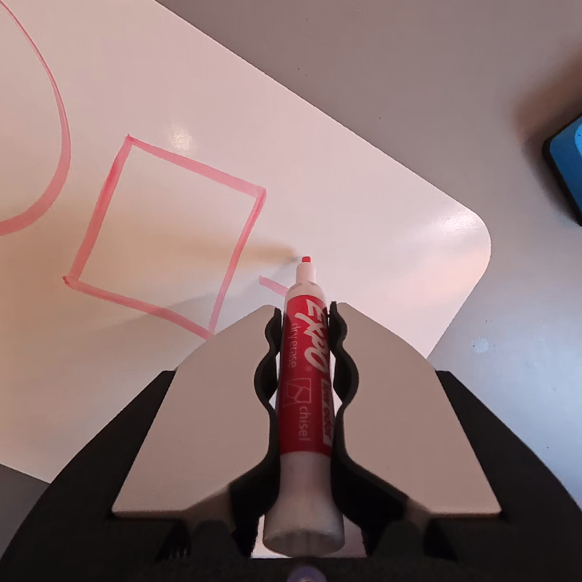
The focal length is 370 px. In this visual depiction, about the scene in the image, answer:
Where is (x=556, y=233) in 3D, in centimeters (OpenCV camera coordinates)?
(13.1, -2.7, 18.0)

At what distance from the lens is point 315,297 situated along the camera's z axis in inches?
5.43

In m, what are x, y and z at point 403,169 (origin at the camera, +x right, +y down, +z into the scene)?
(0.053, -0.054, 0.175)

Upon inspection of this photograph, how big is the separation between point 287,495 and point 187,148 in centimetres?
15.0

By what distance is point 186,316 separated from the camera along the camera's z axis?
183 mm

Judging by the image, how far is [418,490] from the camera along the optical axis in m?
0.061

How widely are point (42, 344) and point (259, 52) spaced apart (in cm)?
16.7

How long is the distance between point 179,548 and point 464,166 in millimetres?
184

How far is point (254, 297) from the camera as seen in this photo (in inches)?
7.16

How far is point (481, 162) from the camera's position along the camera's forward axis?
0.574 ft

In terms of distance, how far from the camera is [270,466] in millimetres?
68

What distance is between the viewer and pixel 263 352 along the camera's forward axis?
3.94 inches

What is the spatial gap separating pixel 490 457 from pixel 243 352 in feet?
0.209

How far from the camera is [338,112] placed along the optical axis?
0.172 metres

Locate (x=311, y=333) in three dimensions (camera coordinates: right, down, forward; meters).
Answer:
(0.007, 0.015, 0.121)

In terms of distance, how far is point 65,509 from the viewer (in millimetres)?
61

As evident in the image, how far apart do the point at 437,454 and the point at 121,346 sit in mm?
162
